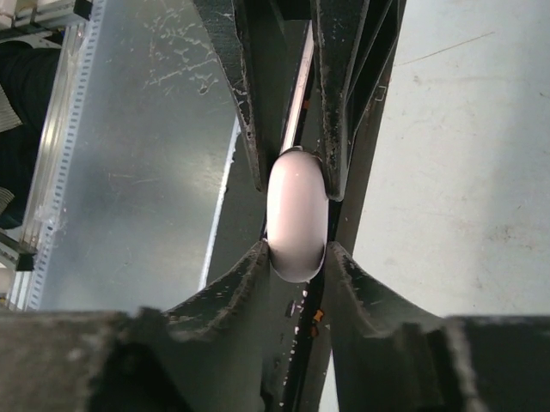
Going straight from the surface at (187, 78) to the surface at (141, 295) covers 0.268m.
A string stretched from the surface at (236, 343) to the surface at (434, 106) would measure 0.267m.
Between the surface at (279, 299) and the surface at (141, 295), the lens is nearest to the surface at (279, 299).
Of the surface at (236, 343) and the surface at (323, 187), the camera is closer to the surface at (236, 343).
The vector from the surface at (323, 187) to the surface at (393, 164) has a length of 0.178m.
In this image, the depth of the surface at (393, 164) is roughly 0.294m.
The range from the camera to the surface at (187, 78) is 0.454m.
